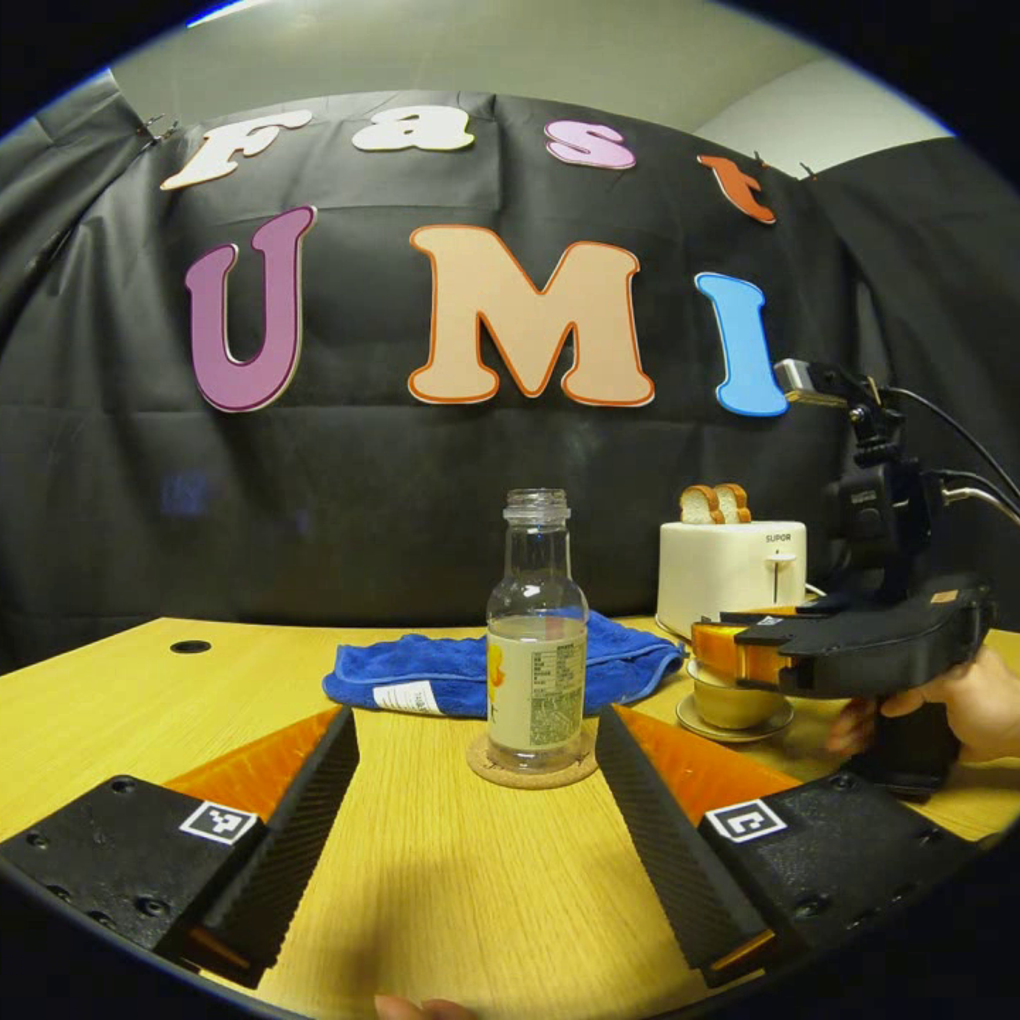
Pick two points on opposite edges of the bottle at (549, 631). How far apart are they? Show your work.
Actual span: about 6.0 cm
Edge pixels: (488, 631), (585, 631)
Span in pixels = 585 - 488 = 97 px
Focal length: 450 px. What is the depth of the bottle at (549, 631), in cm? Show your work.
Distance = focal length * actual span / span in pixels = 450 * 6.0 / 97 = 27.8 cm
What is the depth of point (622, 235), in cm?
58.7
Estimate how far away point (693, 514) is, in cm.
53.9
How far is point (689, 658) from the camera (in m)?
0.44
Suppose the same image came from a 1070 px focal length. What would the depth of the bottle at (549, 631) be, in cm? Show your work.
Distance = focal length * actual span / span in pixels = 1070 * 6.0 / 97 = 66.2 cm
